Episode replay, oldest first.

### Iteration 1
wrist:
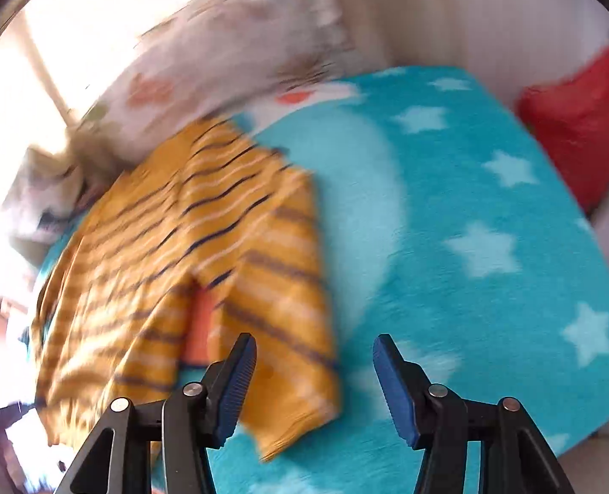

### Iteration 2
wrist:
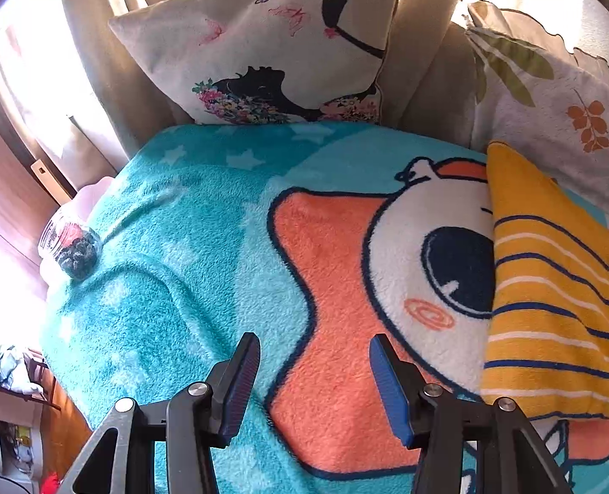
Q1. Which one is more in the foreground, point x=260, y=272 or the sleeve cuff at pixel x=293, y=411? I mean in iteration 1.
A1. the sleeve cuff at pixel x=293, y=411

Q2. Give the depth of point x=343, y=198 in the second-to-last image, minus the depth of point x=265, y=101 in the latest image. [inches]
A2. -2.9 inches

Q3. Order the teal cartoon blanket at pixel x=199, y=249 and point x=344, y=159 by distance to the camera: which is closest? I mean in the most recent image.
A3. the teal cartoon blanket at pixel x=199, y=249

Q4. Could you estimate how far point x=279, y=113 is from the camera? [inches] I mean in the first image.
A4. 13.3 inches

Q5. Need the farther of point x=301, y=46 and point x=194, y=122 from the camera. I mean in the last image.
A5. point x=194, y=122

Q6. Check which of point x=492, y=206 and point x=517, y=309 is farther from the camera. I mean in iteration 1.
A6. point x=492, y=206

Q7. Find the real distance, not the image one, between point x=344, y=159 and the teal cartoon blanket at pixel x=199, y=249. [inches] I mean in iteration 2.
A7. 7.9 inches

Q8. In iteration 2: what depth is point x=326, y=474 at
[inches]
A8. 5.4 inches

